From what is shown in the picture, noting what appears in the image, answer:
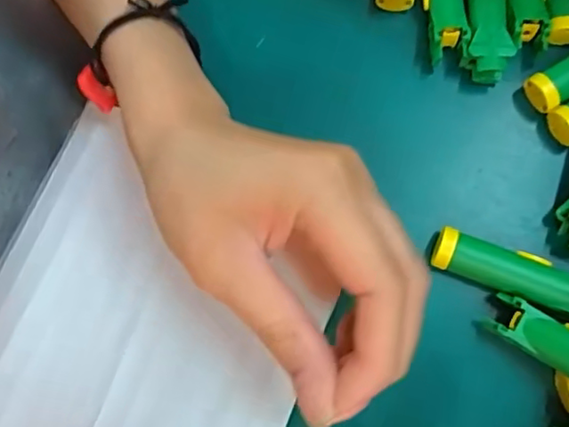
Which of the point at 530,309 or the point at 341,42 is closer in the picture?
the point at 530,309

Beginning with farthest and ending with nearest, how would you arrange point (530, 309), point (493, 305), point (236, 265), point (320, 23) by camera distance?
point (320, 23)
point (493, 305)
point (530, 309)
point (236, 265)

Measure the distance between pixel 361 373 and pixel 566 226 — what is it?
140 mm

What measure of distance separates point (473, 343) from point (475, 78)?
5.08 inches

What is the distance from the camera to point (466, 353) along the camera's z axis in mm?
283

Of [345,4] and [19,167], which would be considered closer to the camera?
[345,4]

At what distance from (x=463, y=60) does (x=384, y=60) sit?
4.1 cm

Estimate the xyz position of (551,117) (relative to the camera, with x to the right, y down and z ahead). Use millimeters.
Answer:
(130, -47, 280)

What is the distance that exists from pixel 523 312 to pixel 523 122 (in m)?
0.096

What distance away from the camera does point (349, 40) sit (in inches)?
12.20

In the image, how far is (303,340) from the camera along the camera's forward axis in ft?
0.667

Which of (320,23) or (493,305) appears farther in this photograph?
(320,23)

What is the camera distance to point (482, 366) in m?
0.280

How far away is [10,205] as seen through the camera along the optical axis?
34.0cm

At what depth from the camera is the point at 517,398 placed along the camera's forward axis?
27.3 cm

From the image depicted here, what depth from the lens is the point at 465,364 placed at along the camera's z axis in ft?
0.929

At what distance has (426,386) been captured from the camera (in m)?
0.288

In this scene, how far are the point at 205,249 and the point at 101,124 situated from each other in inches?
4.99

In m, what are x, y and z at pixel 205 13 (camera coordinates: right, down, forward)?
(-0.044, -0.113, 0.333)

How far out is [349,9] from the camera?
30.9 cm

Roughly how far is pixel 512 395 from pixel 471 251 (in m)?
0.068

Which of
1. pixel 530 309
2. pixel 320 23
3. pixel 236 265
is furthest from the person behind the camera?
pixel 320 23

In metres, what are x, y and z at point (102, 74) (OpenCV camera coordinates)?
(-0.083, -0.065, 0.277)
